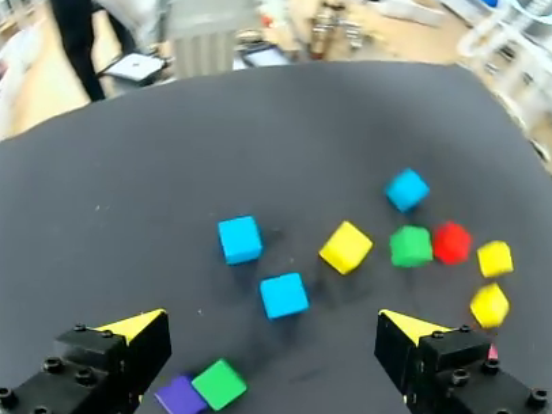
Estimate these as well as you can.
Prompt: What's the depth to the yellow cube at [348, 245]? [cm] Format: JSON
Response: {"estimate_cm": 24.7}

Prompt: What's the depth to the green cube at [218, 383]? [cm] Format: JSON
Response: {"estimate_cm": 18.2}

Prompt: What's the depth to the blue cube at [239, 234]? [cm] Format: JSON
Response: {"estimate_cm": 23.6}

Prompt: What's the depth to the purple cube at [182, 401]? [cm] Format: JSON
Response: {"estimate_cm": 17.0}

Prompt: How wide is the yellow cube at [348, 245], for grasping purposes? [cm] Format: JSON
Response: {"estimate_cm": 3.5}

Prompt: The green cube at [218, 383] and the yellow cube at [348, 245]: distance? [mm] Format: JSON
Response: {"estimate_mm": 158}

